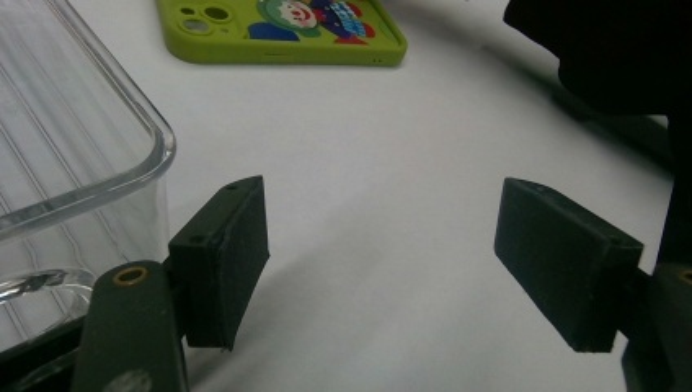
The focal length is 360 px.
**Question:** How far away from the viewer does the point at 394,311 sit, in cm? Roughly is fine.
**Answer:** 14 cm.

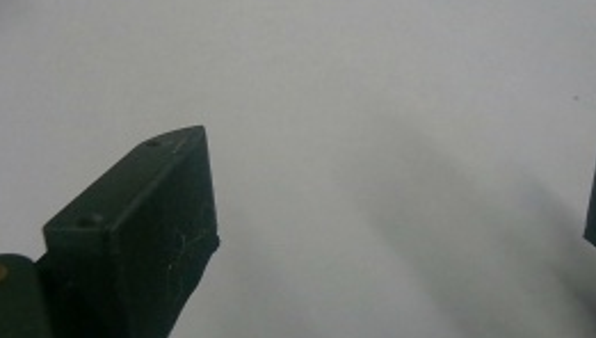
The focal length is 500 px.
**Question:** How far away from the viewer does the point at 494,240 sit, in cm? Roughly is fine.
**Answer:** 12 cm.

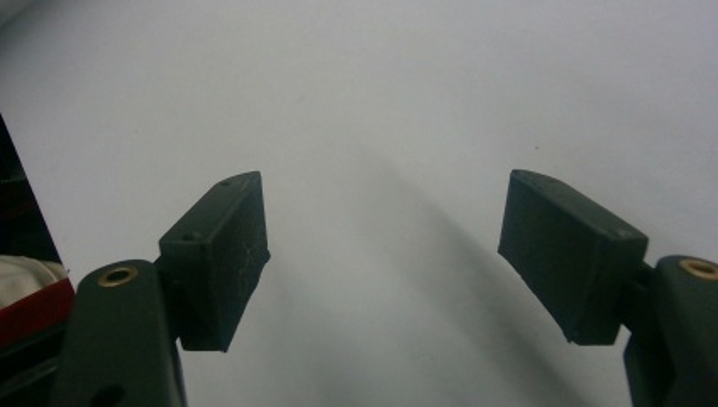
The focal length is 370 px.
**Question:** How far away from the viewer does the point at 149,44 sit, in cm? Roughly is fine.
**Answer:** 24 cm.

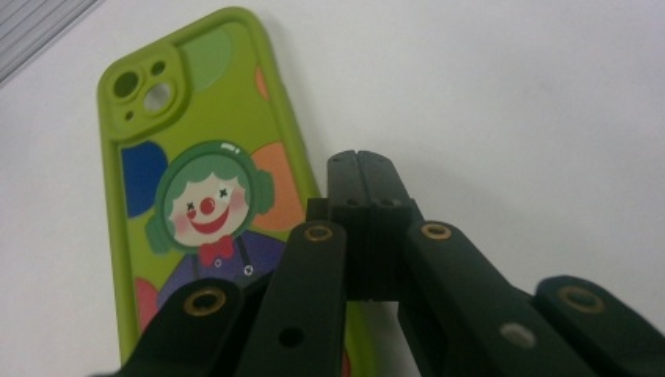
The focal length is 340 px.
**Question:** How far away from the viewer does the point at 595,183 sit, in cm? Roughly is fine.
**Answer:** 10 cm.

